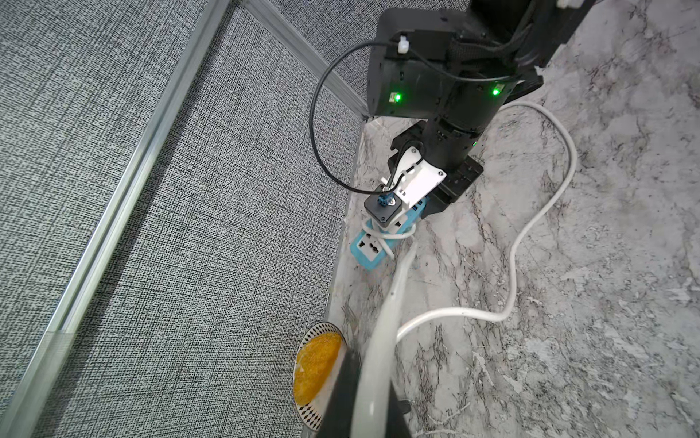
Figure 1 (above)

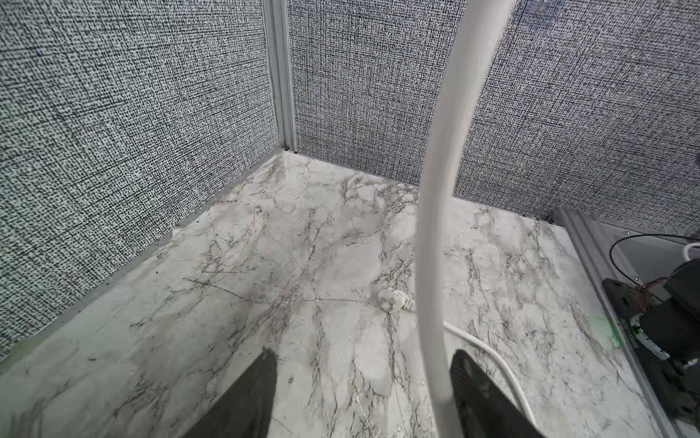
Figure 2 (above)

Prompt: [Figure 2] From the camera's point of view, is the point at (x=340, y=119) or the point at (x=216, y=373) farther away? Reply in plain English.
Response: I'd go with the point at (x=340, y=119).

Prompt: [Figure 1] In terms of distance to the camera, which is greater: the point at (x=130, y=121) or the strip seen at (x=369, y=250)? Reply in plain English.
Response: It would be the point at (x=130, y=121).

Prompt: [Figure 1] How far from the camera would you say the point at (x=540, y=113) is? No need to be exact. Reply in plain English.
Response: Close to 45 cm.

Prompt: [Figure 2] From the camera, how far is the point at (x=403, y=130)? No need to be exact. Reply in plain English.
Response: The camera is 60 cm from the point at (x=403, y=130).

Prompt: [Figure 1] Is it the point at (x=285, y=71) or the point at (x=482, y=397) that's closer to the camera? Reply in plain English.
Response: The point at (x=482, y=397), I think.

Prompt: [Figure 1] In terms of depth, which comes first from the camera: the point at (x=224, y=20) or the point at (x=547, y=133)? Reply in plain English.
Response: Should be the point at (x=547, y=133).

